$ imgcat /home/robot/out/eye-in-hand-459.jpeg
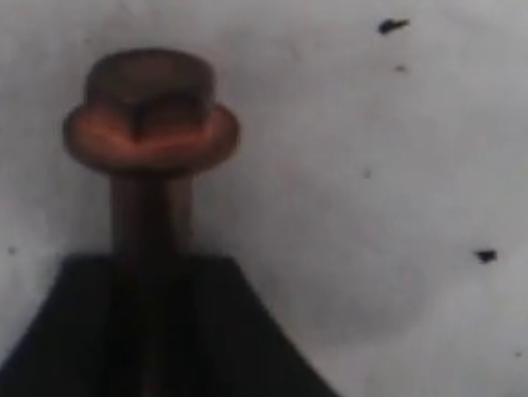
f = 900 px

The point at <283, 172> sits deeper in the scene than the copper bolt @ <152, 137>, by 3.0 cm.
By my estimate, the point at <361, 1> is 11.8 cm from the camera.
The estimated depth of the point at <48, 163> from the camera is 11.4 cm.
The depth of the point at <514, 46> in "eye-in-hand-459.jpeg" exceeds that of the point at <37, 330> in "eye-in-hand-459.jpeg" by 3.3 cm.
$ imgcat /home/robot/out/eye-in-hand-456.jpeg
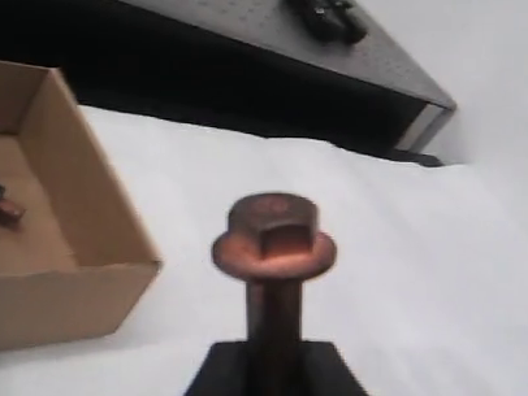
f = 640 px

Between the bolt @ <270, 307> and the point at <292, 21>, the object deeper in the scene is the point at <292, 21>.
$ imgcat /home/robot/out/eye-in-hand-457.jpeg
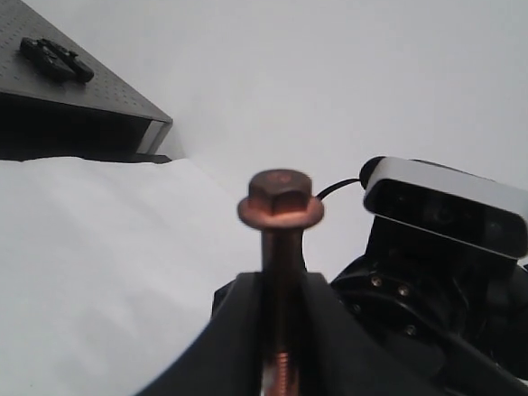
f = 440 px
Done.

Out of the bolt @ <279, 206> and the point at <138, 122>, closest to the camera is the bolt @ <279, 206>.
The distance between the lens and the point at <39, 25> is 83.5 cm.
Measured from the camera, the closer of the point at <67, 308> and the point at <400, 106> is the point at <67, 308>.
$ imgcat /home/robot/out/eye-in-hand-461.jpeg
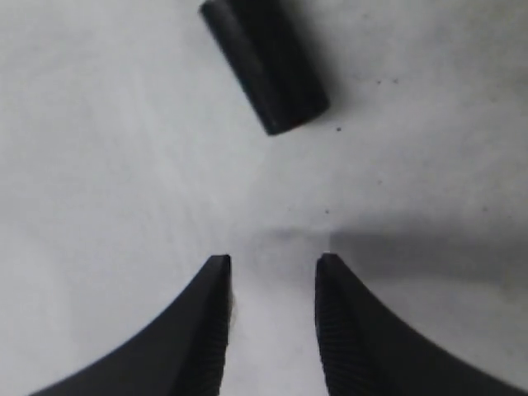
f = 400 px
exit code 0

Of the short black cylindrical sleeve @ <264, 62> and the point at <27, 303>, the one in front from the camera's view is the short black cylindrical sleeve @ <264, 62>.
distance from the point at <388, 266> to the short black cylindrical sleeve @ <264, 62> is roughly 6.6 cm
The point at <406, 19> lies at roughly 8.5 cm from the camera.
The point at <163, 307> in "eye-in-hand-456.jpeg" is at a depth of 34.3 cm.
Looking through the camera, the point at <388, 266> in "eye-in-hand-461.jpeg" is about 11.5 cm away.
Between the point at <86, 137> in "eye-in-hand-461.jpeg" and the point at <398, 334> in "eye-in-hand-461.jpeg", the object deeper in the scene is the point at <86, 137> in "eye-in-hand-461.jpeg".
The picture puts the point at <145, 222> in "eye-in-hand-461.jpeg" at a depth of 15.7 cm.
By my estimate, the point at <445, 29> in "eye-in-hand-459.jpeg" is 12.4 cm from the camera.
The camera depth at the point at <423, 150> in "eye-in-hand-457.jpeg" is 70.0 cm.
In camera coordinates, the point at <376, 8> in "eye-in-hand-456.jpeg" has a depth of 95.1 cm.
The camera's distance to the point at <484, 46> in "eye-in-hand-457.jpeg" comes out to 65.0 cm.
